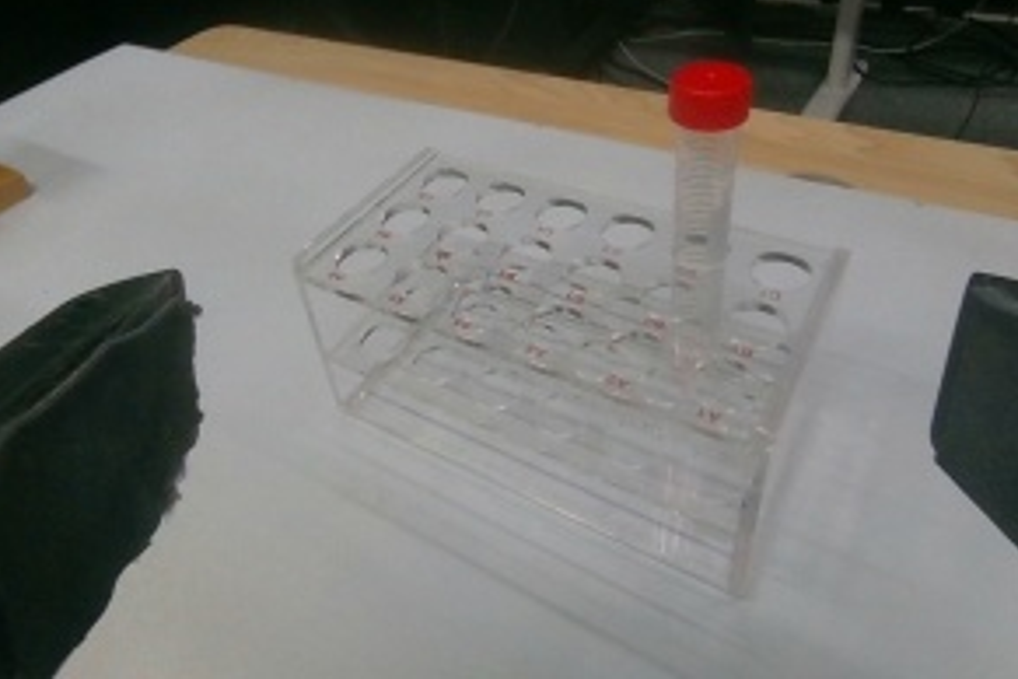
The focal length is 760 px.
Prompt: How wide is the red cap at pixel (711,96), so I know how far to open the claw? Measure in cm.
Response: 2.0

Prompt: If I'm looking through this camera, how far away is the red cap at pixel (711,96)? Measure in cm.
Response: 19.2

